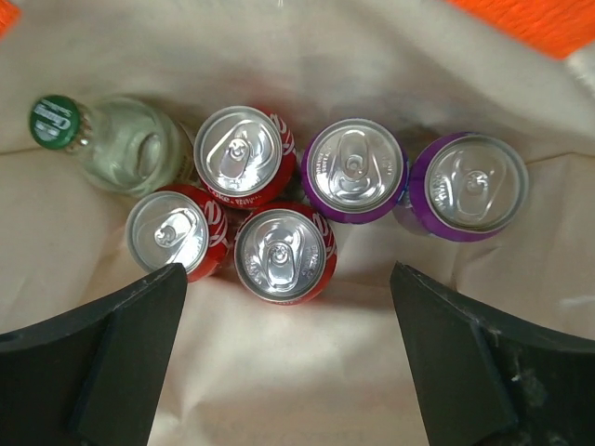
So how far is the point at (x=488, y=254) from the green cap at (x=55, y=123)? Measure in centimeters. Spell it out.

Twenty-nine centimetres.

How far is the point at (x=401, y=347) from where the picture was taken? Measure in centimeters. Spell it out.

Twenty-five centimetres.

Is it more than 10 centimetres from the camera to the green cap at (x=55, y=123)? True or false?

True.

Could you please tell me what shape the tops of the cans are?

Round, like circles

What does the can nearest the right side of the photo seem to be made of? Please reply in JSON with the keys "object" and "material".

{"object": "can", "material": "metal"}

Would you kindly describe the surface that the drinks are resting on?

They are resting on a pale, cream-coloured, slightly creased surface that looks like fabric or a liner.

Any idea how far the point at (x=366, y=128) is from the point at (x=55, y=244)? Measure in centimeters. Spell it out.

Nineteen centimetres.

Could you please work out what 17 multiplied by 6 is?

102

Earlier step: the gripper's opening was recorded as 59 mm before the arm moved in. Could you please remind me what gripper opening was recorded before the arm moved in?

The recorded gripper opening was 59 mm.

